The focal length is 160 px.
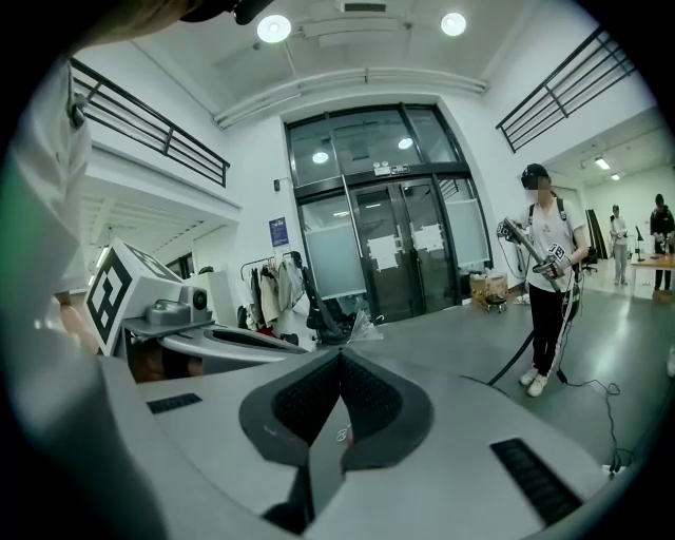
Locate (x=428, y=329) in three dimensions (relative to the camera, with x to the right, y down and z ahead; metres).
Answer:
(1.297, 0.890, 2.079)

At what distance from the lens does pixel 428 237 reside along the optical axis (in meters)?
2.550

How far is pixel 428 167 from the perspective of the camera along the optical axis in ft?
7.977

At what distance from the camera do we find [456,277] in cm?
250.7

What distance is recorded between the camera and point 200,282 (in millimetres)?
2169

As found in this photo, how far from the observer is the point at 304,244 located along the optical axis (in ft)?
8.933

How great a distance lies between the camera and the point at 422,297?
2607mm

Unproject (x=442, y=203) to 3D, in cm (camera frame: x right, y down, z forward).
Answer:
(184.1, -118.6, 246.4)

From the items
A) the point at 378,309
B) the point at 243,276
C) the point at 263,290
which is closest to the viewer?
the point at 263,290

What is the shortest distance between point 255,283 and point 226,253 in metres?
1.104

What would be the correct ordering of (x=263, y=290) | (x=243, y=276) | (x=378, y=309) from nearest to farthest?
(x=263, y=290) → (x=243, y=276) → (x=378, y=309)

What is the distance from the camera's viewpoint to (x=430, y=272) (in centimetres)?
257.8

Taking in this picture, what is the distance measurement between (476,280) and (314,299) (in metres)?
2.747

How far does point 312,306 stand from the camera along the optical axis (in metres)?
2.209

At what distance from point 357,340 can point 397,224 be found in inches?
78.84

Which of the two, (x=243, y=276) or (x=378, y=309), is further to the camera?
(x=378, y=309)

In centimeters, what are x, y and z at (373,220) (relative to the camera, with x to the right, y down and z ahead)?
(57.6, -81.6, 262.0)

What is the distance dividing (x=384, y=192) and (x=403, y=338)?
2366 mm

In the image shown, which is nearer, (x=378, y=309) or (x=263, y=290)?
(x=263, y=290)

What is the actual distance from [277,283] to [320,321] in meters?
0.803

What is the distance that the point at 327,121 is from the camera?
2718mm

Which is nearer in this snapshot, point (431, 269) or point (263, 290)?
point (263, 290)

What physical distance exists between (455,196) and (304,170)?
2.974 meters
